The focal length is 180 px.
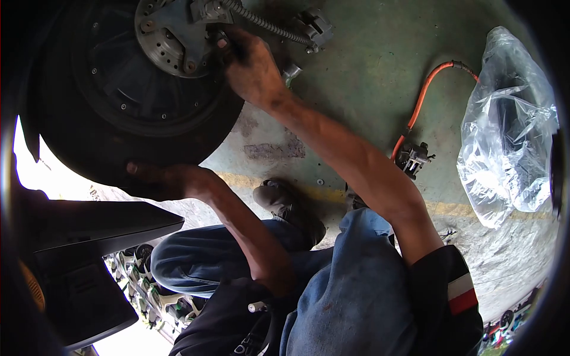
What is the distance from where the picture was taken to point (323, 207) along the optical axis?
0.545m

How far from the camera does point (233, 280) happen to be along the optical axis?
0.318 meters

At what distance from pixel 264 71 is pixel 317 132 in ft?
0.335

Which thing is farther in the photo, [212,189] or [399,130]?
[399,130]

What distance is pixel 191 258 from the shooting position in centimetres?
32.8

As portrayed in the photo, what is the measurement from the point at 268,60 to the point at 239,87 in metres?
0.050

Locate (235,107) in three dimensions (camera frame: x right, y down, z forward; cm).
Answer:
(-9.9, -13.7, 33.7)

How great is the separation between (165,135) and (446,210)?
27.84 inches

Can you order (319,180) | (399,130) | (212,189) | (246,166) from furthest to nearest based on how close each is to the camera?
(246,166), (319,180), (399,130), (212,189)

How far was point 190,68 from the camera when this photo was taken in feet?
0.567

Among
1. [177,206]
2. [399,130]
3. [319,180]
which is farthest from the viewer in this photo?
[177,206]

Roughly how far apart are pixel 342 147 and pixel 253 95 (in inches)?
5.18

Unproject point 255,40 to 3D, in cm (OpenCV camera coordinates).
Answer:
(-3.8, -16.9, 17.8)

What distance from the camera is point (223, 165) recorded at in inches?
23.78

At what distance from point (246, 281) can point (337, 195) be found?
13.15 inches

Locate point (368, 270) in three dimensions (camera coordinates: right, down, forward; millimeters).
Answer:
(82, 94, 151)

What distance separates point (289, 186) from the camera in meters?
0.535

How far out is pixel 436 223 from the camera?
0.427 meters

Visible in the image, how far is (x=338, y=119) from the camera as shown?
1.309 ft

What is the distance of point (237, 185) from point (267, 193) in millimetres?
167

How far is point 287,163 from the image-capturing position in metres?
0.508

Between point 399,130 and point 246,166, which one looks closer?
point 399,130
